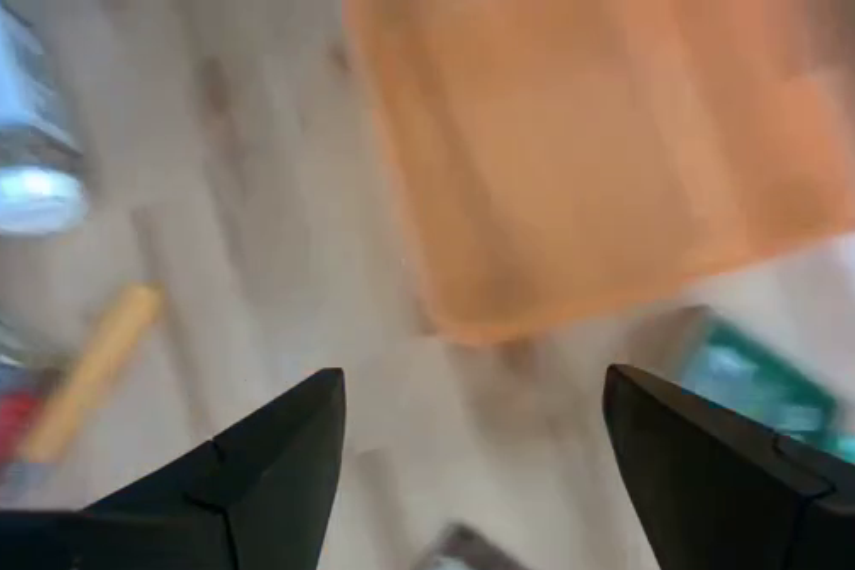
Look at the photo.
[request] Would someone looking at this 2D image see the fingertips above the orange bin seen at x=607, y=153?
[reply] no
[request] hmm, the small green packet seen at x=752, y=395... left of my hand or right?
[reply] right
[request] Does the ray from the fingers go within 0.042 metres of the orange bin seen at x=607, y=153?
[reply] no
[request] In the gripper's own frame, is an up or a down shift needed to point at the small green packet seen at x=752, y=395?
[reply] down
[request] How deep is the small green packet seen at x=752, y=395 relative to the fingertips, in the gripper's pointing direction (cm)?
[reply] 12.8
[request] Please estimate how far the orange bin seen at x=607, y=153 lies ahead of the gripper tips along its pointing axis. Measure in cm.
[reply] 20.6
